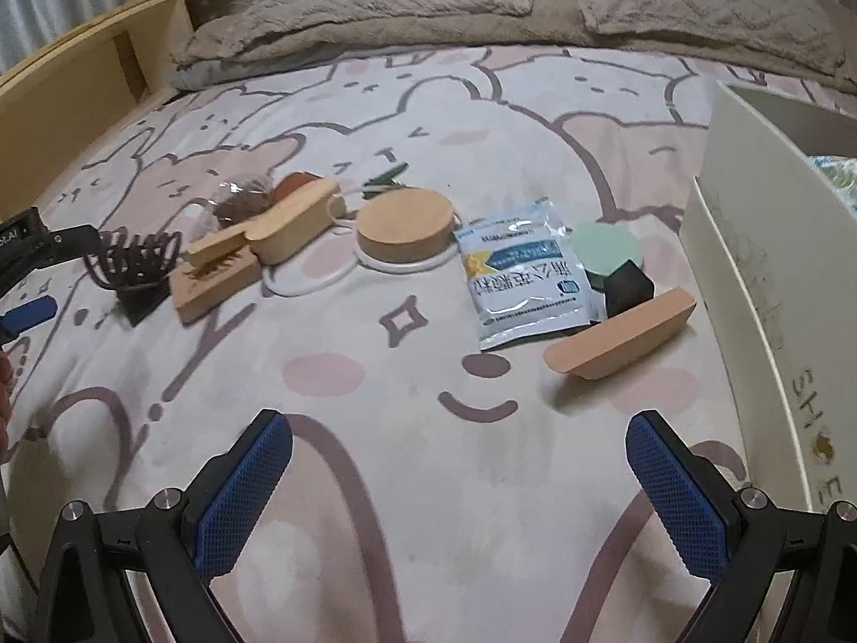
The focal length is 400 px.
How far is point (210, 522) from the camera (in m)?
0.059
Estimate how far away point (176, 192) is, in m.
0.387
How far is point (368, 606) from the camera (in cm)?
12.0
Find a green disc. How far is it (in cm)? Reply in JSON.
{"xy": [605, 249], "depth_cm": 23.0}
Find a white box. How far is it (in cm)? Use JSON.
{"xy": [773, 307], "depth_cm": 13.4}
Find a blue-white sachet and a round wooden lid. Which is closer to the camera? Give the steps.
Blue-white sachet: pixel (525, 273), depth ≈ 22.1 cm
Round wooden lid: pixel (403, 223), depth ≈ 25.3 cm
Compare the depths: 22.1 < 25.3
Closer: blue-white sachet
